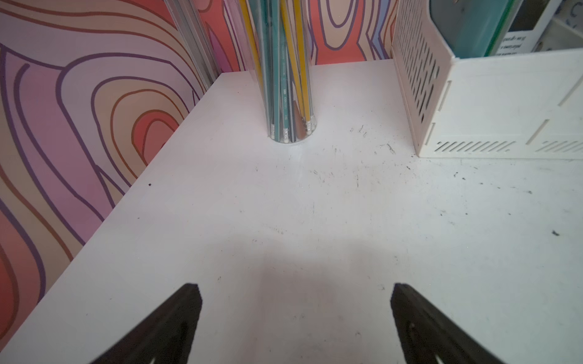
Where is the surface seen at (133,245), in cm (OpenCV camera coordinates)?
(-15.5, 5.9, 20.6)

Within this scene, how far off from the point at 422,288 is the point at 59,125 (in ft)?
1.262

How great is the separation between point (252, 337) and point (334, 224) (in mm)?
100

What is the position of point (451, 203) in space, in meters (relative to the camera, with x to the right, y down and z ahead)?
(0.137, 0.017, 0.175)

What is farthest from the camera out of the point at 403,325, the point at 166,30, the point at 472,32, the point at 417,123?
the point at 166,30

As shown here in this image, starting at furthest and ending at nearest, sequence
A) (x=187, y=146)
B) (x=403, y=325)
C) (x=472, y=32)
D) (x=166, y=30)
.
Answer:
(x=166, y=30)
(x=187, y=146)
(x=472, y=32)
(x=403, y=325)

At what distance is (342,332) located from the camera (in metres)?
0.136

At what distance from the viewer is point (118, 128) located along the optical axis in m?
0.292

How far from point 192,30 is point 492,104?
0.469 m

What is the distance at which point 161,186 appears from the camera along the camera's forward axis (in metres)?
0.251

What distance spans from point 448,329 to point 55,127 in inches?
14.42

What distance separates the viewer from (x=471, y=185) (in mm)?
182

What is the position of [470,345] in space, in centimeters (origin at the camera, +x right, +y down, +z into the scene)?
(5.2, 4.5, 6.0)

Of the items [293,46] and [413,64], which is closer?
[293,46]

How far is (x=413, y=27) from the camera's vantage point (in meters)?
0.245

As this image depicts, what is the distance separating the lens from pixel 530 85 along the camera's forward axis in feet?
0.476

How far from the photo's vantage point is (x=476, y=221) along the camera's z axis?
0.163 metres

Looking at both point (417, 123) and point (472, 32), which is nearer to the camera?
point (472, 32)

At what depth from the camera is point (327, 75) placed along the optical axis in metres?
0.345

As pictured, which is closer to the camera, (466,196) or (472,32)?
(472,32)

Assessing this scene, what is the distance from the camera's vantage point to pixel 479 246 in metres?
0.152

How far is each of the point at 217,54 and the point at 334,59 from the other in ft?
0.804

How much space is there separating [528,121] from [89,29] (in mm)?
467
